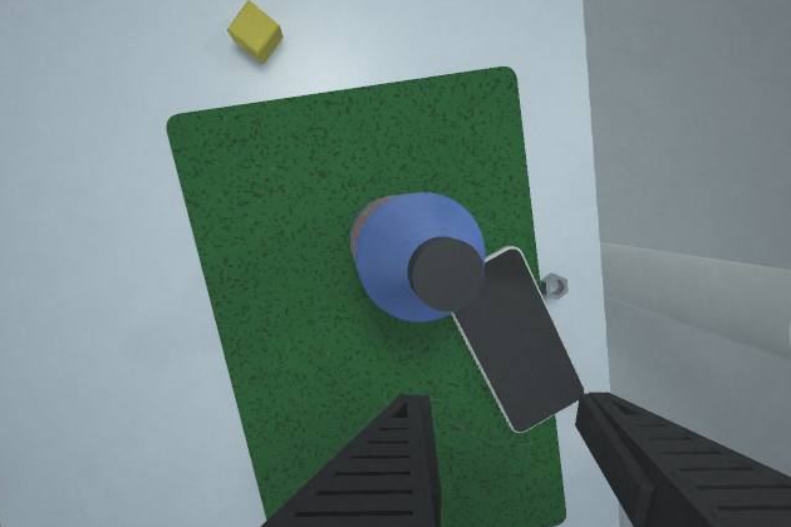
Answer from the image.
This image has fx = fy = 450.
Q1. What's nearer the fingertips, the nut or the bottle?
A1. the bottle

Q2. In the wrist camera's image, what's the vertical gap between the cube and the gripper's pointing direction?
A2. 116 mm up

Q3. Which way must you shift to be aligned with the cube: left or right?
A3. left

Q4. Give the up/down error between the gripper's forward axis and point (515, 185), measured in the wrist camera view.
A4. 8 mm up

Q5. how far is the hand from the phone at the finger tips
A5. about 292 mm

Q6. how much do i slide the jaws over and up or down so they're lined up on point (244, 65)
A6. 135 mm left / 97 mm up

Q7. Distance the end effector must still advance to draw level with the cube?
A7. about 257 mm

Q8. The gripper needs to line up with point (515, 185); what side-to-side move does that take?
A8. 75 mm right

